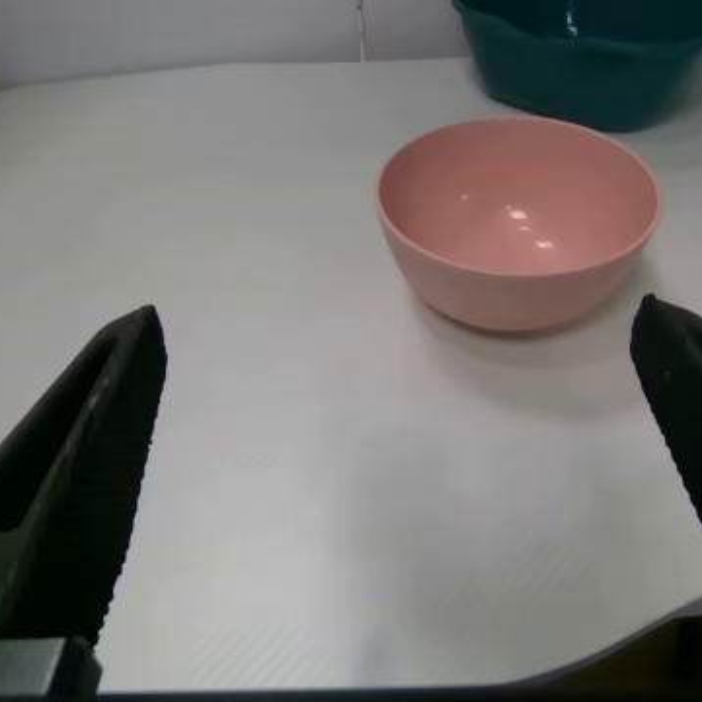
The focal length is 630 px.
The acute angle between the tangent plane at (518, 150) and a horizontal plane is 75°.
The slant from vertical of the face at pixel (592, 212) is 23°.
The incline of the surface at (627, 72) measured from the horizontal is 66°.
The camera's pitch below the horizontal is 47°.
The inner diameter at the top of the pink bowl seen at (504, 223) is 147 millimeters.
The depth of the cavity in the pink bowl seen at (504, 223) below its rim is 66 millimeters.
